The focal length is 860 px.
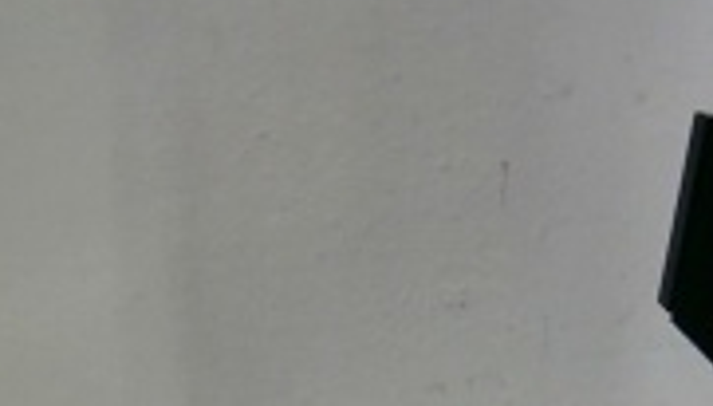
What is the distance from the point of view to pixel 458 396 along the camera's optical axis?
0.924 ft

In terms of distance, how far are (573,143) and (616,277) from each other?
45mm

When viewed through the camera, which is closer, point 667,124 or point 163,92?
point 163,92

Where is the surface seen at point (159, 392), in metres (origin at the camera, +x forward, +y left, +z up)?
(0.259, 0.059, -0.057)

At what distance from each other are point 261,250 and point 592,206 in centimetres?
9.7

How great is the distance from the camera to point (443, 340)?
0.899ft

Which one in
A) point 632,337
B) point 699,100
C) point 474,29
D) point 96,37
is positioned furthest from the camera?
point 632,337

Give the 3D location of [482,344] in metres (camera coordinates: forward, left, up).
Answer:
(0.278, -0.036, -0.041)

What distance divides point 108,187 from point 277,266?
54 millimetres

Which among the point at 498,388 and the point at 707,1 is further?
the point at 498,388

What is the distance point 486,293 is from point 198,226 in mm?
88

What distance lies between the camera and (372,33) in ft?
0.783

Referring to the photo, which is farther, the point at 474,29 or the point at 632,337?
the point at 632,337

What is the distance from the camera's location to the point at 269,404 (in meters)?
0.268

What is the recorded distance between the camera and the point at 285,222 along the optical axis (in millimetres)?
250

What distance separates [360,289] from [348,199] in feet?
0.093

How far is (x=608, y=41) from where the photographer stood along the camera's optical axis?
256 mm

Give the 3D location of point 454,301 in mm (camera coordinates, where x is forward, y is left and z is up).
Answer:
(271, -27, -28)

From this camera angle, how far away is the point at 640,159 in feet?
0.884

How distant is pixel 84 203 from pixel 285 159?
0.058 meters

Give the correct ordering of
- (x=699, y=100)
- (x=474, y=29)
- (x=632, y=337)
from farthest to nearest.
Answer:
(x=632, y=337)
(x=699, y=100)
(x=474, y=29)

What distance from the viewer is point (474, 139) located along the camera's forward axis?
0.256m

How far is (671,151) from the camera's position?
271 millimetres
